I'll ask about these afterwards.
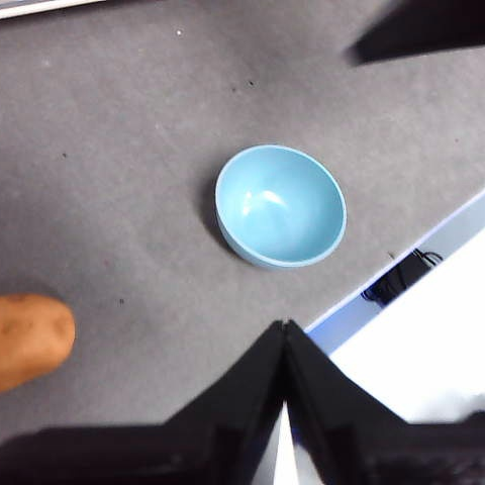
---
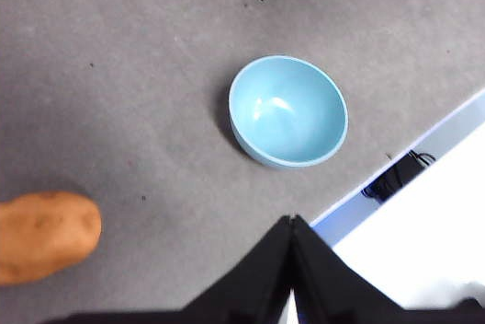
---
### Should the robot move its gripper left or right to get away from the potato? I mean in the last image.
right

